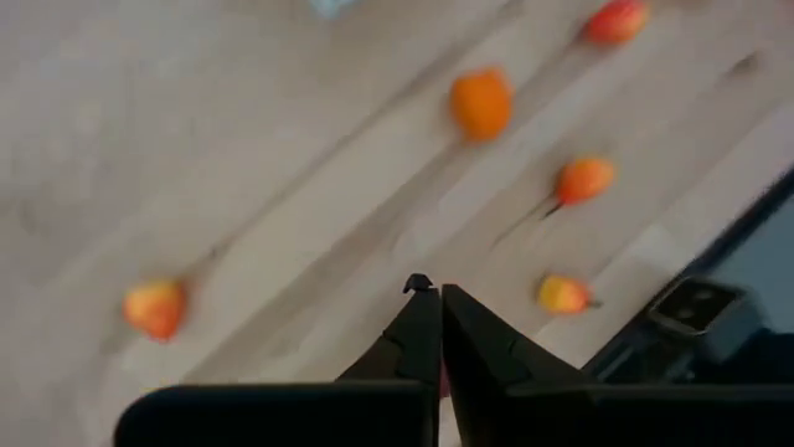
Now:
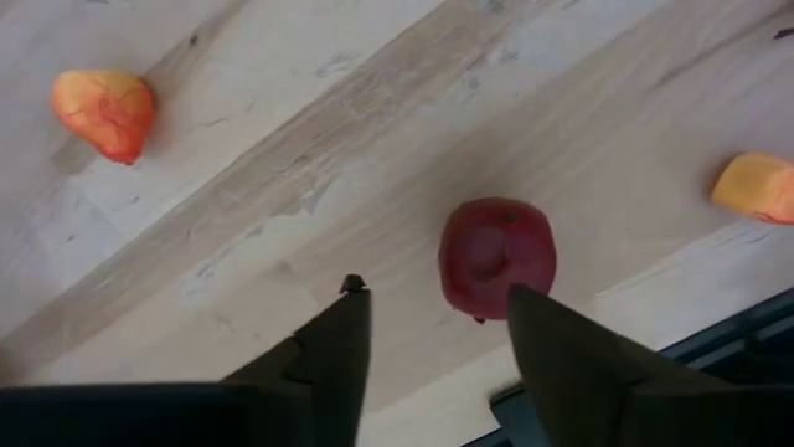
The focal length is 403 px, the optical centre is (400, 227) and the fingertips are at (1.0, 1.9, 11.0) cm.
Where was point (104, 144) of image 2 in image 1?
[153, 328]
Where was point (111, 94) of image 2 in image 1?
[162, 298]
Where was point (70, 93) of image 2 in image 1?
[136, 303]
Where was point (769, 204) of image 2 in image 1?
[563, 303]
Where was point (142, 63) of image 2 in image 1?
[174, 271]
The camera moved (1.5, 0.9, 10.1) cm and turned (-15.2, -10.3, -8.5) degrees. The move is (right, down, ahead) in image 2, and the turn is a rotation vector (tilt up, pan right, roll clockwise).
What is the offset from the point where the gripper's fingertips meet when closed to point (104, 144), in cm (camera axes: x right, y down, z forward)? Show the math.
Same point in image 1: (153, 328)
Lens distortion: small
With the camera's turn undone = (153, 328) rotated by (15.2, 10.3, 8.5) degrees = (244, 187)
Shift in x = 244 - 104 = 140 px
Pixels from centre = 244 - 400 = -156 px
Depth = (focal length · move right - pixels from centre · move ahead) / shift = (403 · 1.5 - (-156) · 10.1) / 140 = (604.5 - (-1575.6)) / 140 = 2180.1 / 140 = 15.6 cm
Right of the camera = (x - centre x) · depth / focal length = (104 - 400) · 15.6 / 403 = -11.5 cm
Down from the camera = (y - centre y) · depth / focal length = (144 - 227) · 15.6 / 403 = -3.2 cm
Offset = (right, down, depth) - fingertips = (-11.5, -3.2, 15.6) - (1.0, 1.9, 11.0) = (-12.5, -5.1, 4.6) cm
Between the fingers? no
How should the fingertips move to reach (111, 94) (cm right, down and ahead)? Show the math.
Same point in image 1: (162, 298)
Lens distortion: small
With the camera's turn undone = (162, 298) rotated by (15.2, 10.3, 8.5) degrees = (252, 161)
Shift in x = 252 - 111 = 141 px
Pixels from centre = 252 - 400 = -148 px
Depth = (focal length · move right - pixels from centre · move ahead) / shift = (403 · 1.5 - (-148) · 10.1) / 141 = (604.5 - (-1494.8)) / 141 = 2099.3 / 141 = 14.9 cm
Right of the camera ≈ -10.9 cm
Down from the camera ≈ -4.9 cm
Offset = (right, down, depth) - fingertips = (-10.9, -4.9, 14.9) - (1.0, 1.9, 11.0) = (-11.9, -6.8, 3.9) cm
Between the fingers? no
